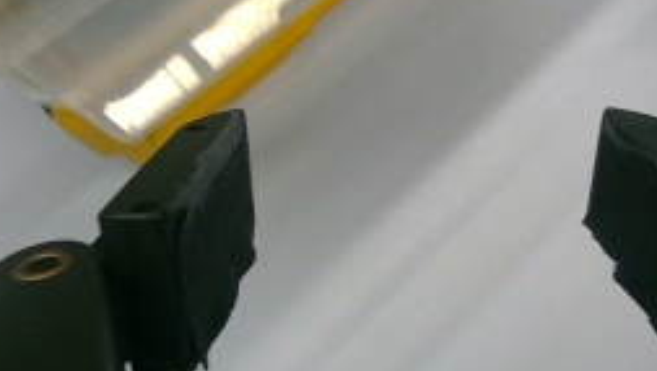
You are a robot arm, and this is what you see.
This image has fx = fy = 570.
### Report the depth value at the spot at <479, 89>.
41.8cm.

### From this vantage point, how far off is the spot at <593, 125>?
41.1cm.

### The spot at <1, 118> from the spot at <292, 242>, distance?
22.3cm.

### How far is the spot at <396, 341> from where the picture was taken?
38.3cm.

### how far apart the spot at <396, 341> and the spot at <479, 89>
19.5cm.

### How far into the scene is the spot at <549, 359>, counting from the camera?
37.7cm.

